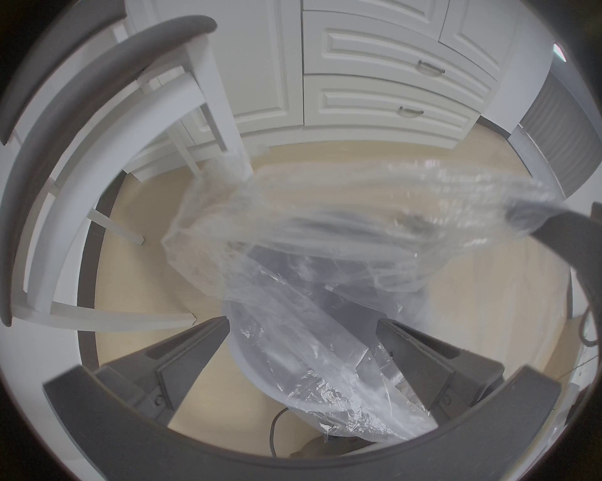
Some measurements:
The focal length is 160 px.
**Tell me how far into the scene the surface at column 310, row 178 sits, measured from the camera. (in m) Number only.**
0.505

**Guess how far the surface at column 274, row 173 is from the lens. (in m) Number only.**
0.519

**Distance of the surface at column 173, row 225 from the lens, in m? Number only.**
0.464

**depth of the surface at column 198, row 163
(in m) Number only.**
0.559

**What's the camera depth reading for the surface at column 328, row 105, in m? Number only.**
0.427

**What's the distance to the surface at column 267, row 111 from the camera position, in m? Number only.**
0.427

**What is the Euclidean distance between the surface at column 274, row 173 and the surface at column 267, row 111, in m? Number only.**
0.206

